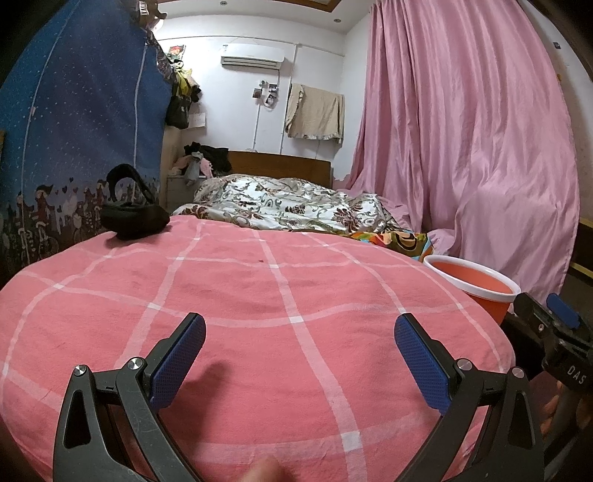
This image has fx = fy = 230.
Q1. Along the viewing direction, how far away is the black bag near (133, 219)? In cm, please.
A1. It's roughly 25.2 cm from the lens.

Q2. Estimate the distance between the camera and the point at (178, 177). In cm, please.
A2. Its depth is about 199.9 cm.

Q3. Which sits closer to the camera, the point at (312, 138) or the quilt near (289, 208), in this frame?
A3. Closer: the quilt near (289, 208)

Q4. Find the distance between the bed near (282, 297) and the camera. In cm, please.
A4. It's roughly 19.4 cm from the lens.

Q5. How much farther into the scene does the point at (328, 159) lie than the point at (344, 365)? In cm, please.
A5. My estimate is 272.3 cm.

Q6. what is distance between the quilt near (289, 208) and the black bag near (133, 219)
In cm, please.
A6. That's roughly 96.0 cm.

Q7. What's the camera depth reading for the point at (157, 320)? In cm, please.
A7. The depth is 12.9 cm.

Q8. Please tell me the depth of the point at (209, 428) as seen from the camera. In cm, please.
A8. 7.0 cm, roughly.

